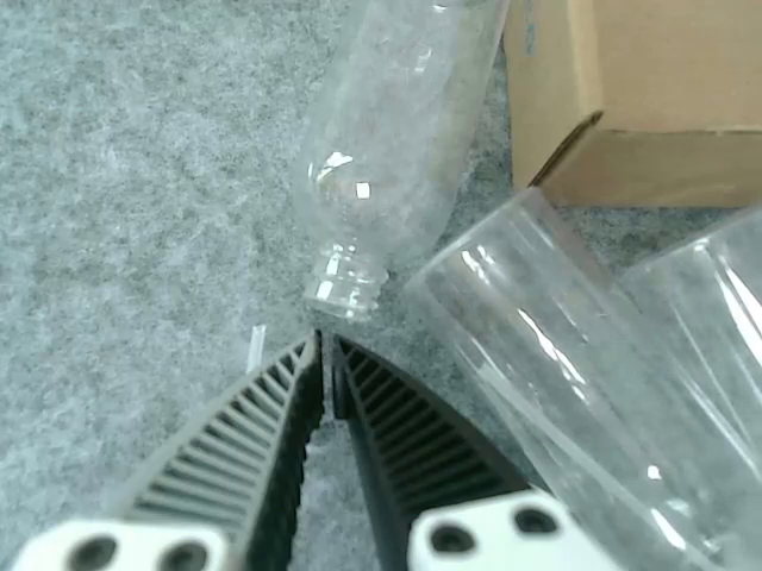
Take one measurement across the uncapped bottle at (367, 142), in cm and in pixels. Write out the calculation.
Physical size: about 5.0 cm
Edge pixels: (311, 126), (462, 169)
Size in the image = sqrt((462 - 311)^2 + (169 - 126)^2) = 157 px
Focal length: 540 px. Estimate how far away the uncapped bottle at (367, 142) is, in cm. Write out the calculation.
Distance from the camera = focal length * physical size / size in the image = 540 * 5.0 / 157 = 17.2 cm
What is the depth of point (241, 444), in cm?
9.6
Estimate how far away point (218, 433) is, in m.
0.099
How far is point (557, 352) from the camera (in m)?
0.150
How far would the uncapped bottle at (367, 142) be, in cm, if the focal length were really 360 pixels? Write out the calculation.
Distance from the camera = focal length * physical size / size in the image = 360 * 5.0 / 157 = 11.5 cm
